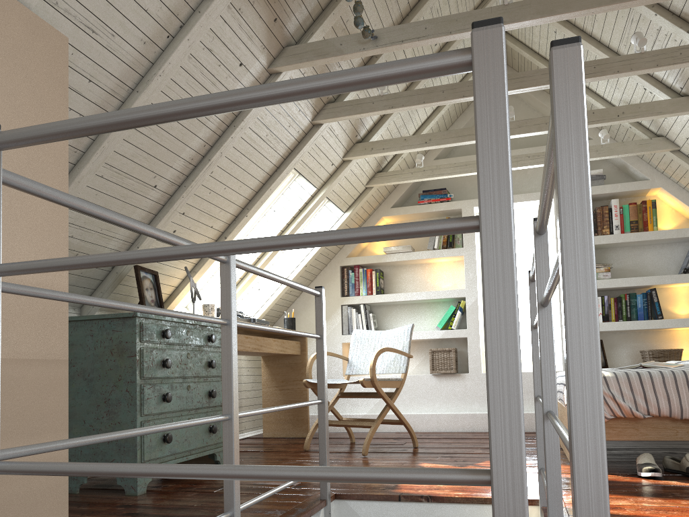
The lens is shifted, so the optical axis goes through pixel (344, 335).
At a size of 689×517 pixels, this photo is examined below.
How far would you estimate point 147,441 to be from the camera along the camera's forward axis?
2519 mm

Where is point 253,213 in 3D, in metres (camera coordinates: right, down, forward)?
(-0.53, -0.71, 3.45)

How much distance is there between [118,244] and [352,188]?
196cm

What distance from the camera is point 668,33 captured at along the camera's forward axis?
2983 millimetres

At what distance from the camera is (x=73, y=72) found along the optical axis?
2007mm

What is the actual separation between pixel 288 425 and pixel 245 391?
47 centimetres

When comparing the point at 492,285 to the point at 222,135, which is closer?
the point at 492,285

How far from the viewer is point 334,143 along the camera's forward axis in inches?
143

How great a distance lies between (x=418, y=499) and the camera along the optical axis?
89.8 inches

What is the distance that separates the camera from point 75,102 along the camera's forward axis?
2.10 metres

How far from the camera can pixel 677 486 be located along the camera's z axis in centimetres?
232

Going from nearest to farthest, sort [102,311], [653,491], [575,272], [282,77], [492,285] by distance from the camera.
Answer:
[492,285], [575,272], [653,491], [282,77], [102,311]

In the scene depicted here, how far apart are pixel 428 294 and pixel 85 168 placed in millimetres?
3027

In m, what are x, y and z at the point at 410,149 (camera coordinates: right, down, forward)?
(0.41, -1.17, 3.73)

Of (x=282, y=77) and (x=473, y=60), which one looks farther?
(x=282, y=77)

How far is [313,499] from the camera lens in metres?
2.27

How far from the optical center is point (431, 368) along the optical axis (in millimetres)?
4708

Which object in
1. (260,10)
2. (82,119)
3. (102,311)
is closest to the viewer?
(82,119)

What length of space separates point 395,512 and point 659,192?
11.5 ft

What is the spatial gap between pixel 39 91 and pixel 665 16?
2.80m

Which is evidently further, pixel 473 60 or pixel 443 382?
pixel 443 382

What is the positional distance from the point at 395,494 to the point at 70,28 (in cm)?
198

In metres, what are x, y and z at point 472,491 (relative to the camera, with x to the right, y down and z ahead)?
(0.51, 0.62, 2.34)
